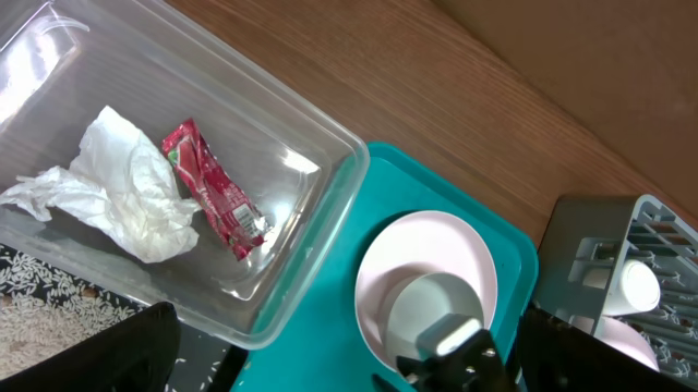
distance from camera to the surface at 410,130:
431 millimeters
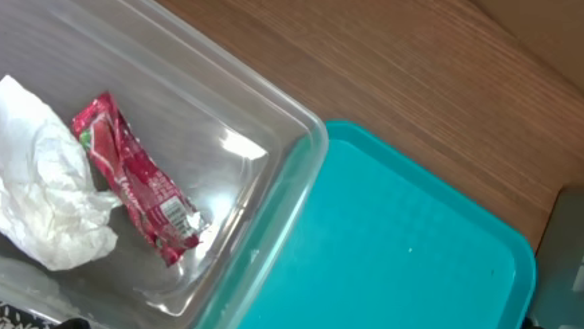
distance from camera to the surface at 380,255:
411 millimeters
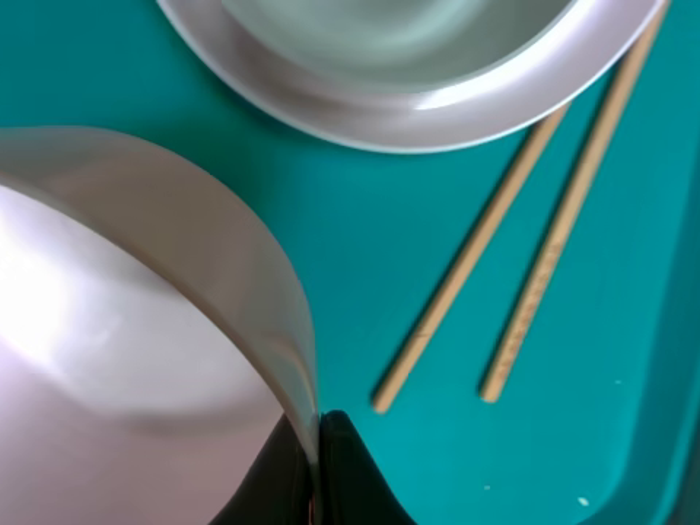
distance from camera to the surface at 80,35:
156 millimeters
